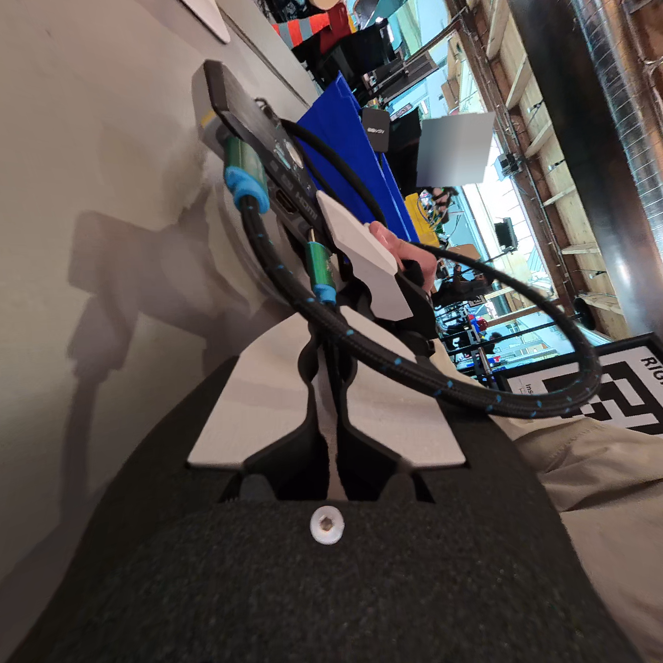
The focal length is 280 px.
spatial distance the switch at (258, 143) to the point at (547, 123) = 267.3 inches
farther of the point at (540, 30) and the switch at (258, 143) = the point at (540, 30)
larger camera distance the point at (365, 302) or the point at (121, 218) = the point at (365, 302)
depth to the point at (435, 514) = 2.0 inches
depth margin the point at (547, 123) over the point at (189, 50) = 174.0 inches
